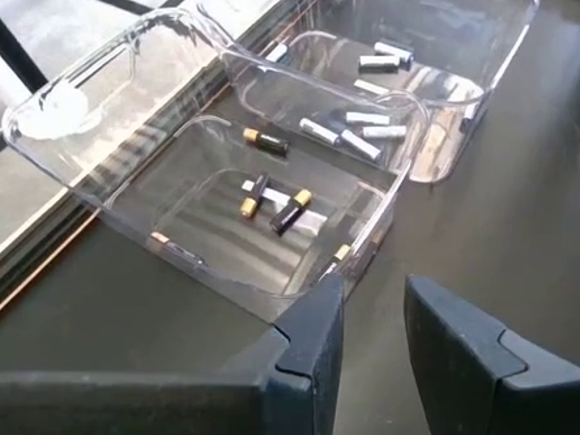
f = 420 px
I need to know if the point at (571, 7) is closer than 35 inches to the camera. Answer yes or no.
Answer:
Yes
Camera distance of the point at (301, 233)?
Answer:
13.9 inches
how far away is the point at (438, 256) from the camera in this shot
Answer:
12.9 inches
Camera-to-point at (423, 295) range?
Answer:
3.4 inches
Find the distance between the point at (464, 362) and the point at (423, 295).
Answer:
0.9 inches
